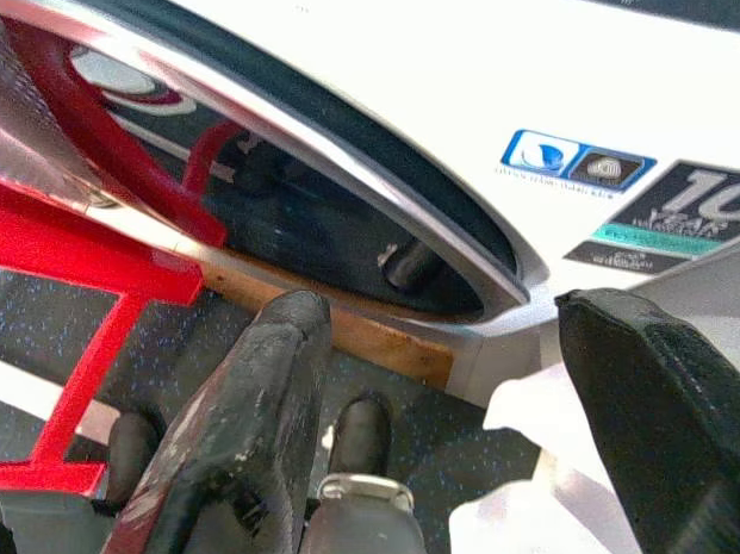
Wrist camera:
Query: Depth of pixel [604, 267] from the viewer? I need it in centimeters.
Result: Roughly 24.0 centimeters from the viewpoint.
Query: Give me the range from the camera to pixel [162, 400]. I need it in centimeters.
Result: The camera is 65.2 centimeters from pixel [162, 400].
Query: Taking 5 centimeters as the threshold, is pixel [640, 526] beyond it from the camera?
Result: Yes
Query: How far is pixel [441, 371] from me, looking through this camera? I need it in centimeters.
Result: 69.8 centimeters from the camera.
